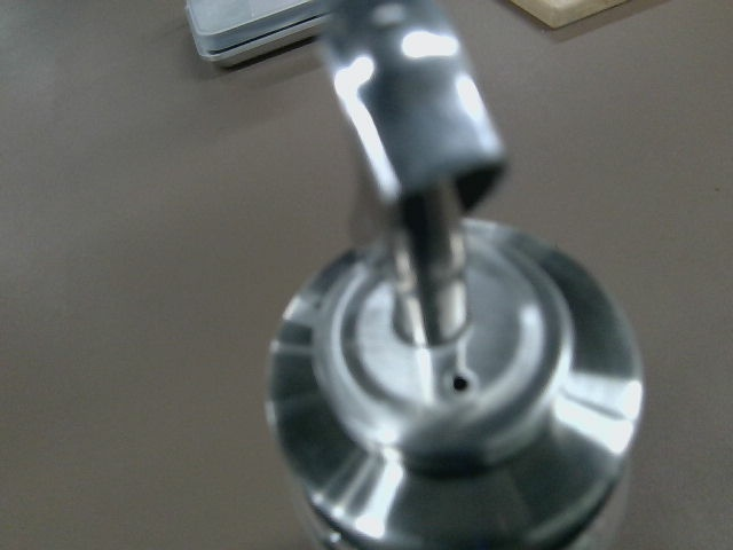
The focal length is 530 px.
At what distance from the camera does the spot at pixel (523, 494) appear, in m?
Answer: Roughly 0.114 metres.
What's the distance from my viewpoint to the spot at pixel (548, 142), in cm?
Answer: Looks like 34.3 centimetres.
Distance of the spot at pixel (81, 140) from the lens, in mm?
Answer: 459 millimetres from the camera.
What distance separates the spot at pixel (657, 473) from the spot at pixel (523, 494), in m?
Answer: It's about 0.129 metres.
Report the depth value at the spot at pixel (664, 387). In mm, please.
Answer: I'd say 229 millimetres.
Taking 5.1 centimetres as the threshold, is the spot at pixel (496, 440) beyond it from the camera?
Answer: Yes
